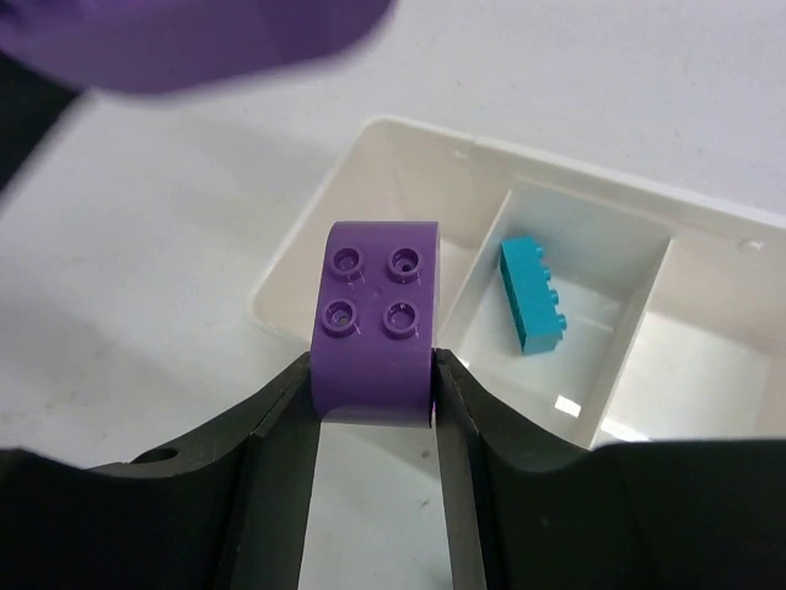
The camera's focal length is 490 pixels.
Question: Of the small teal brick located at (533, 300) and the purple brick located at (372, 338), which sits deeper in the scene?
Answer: The small teal brick is deeper.

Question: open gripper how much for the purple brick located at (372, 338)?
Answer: My estimate is 0.03 meters.

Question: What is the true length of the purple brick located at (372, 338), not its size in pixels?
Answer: About 0.06 meters, I think.

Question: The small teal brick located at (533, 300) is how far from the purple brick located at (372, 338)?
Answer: I'd say 0.17 meters.

